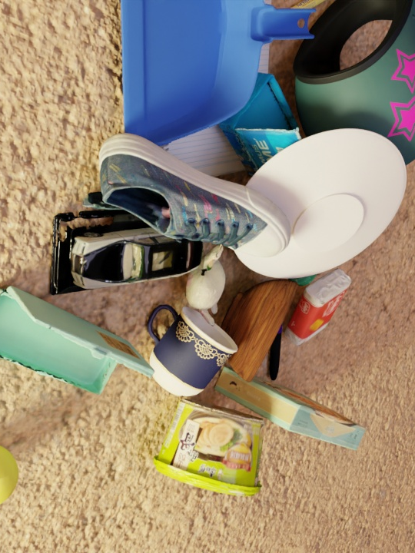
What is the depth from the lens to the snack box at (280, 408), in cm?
101.6
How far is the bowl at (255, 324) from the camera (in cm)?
94.1
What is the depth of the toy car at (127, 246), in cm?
78.8
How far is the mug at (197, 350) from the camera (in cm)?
87.3
